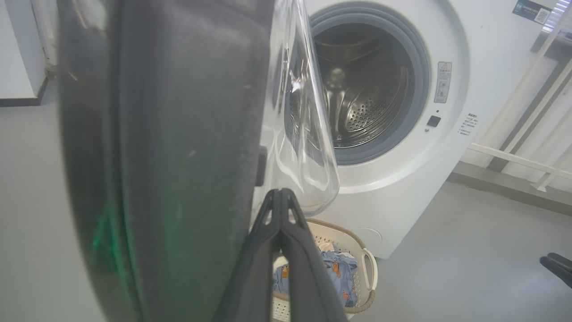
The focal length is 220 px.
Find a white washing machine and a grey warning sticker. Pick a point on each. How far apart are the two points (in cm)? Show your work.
White washing machine: pixel (423, 61), depth ≈ 42.0 cm
Grey warning sticker: pixel (445, 65), depth ≈ 41.8 cm
Difference across the image ≈ 4.3 cm
Depth difference = 42.0 - 41.8 = 0.2 cm
Total distance = √(difference across the image² + depth difference²) = √(4.3² + 0.2²) = 4.3 cm
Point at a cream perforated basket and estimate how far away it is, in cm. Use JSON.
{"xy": [328, 233], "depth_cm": 59.4}
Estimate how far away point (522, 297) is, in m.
0.651
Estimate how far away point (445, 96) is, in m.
0.444
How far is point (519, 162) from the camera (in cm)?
126.8
